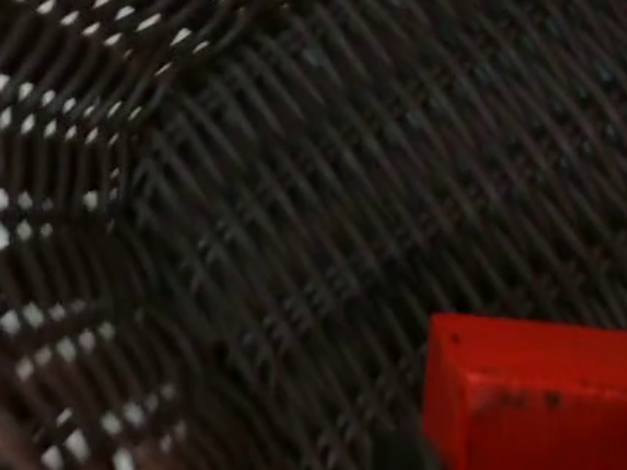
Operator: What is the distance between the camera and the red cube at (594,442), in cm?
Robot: 10.2
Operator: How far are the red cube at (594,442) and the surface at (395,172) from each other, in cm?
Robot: 8.7
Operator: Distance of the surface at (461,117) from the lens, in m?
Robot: 0.179
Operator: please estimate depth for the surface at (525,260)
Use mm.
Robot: 175
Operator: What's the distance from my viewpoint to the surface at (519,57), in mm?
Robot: 179
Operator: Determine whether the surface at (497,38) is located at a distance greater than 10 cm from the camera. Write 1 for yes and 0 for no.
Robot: 1
